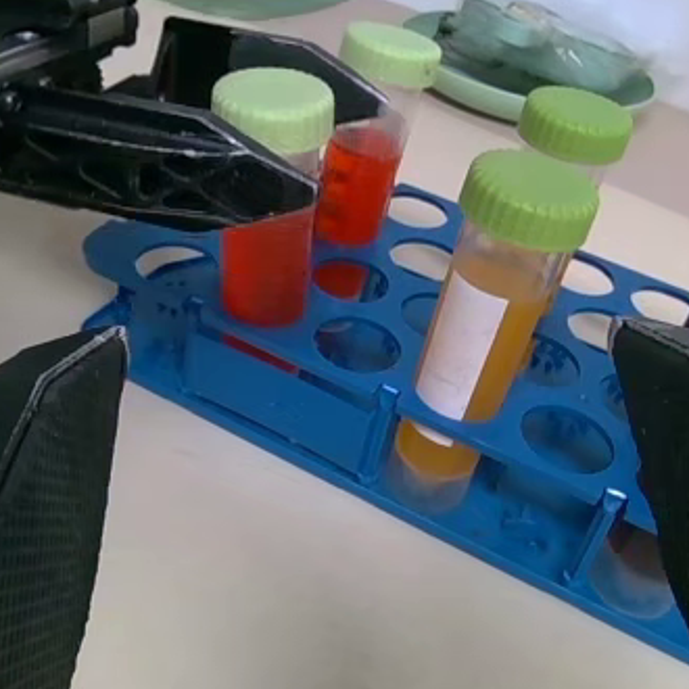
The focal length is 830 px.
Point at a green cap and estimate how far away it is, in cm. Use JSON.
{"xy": [527, 199], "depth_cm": 19.4}
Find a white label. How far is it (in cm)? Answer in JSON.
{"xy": [472, 314], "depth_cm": 21.2}
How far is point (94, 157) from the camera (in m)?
0.196
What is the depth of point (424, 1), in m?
0.733
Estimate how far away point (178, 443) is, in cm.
28.0
